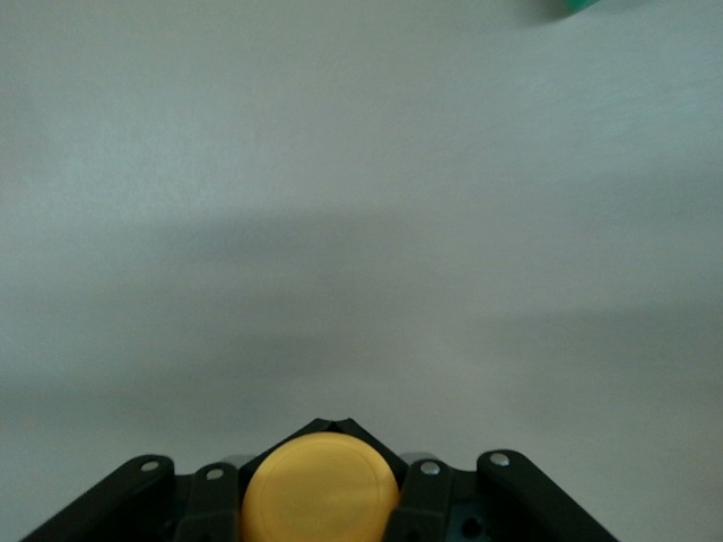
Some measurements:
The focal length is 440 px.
the surface at <268, 428> or the button located at <322, 491> in front: The button located at <322, 491>
estimated depth of the surface at <541, 373>: 0.290 m
camera-to-surface at <384, 368> distance: 0.306 m
which nearer the surface at <168, 129> or the surface at <101, 373>: The surface at <168, 129>
